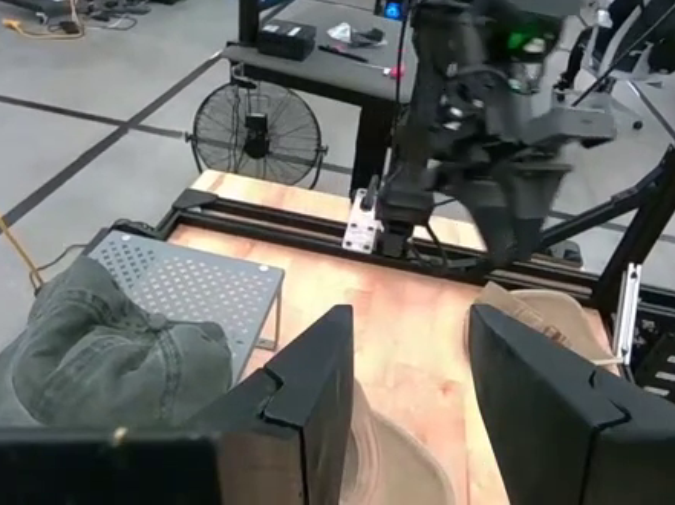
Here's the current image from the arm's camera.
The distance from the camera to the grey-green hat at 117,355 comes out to 37.4 cm.
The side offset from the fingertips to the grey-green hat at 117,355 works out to 19.8 cm left.
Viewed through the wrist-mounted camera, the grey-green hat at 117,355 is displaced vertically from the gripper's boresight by 15.9 cm down.
